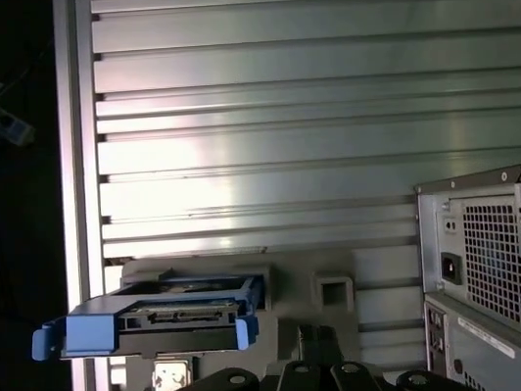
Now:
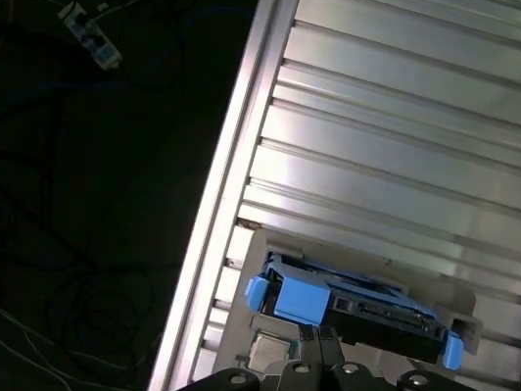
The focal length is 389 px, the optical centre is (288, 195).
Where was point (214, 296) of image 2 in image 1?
hidden
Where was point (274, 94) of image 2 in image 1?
[100, 131]
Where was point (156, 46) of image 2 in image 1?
hidden
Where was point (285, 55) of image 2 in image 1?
[97, 90]
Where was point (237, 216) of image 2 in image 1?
[103, 257]
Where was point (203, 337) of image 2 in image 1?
[110, 382]
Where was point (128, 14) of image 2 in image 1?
[26, 85]
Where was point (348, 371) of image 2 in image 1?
on the gripper
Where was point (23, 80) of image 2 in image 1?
out of view
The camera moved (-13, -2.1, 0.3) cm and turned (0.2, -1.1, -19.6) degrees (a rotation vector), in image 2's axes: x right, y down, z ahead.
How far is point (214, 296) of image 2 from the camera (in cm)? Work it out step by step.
In image 1: hidden, so can't triangulate
Estimated depth ≈ 36.4 cm
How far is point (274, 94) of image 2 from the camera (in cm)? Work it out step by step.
In image 1: (100, 131)
Lens distortion: small
Corrected for the turn = (100, 131) rotated by (-0.2, 1.1, 19.6) degrees = (141, 75)
Shift in x = 141 − 274 = -133 px
Pixels from centre = 141 − 288 = -147 px
Depth = (focal length × move right − pixels from centre × move ahead) / shift = (389 × (-13) − (-147) × 0.3) / (-133) = (-5057 − (-44.1)) / (-133) = -5012.9 / (-133) = 37.7 cm
